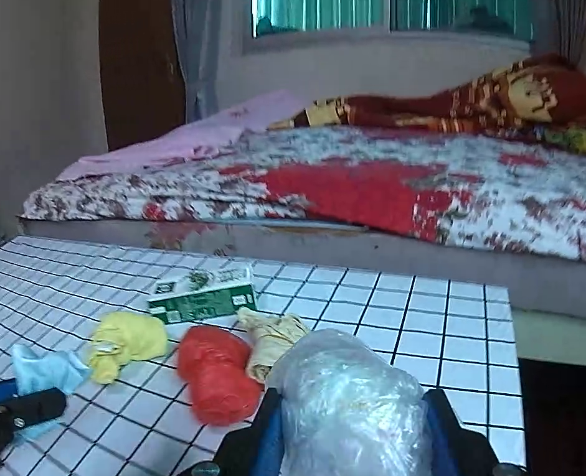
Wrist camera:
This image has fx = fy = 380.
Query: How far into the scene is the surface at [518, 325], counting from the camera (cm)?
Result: 51 centimetres
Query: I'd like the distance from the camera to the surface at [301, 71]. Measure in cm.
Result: 198 centimetres
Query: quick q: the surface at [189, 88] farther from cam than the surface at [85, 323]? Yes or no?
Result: yes
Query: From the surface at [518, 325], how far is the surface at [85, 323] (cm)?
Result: 65 centimetres
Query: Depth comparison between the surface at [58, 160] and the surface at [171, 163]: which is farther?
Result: the surface at [58, 160]
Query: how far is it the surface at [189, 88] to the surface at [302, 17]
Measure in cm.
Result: 76 centimetres
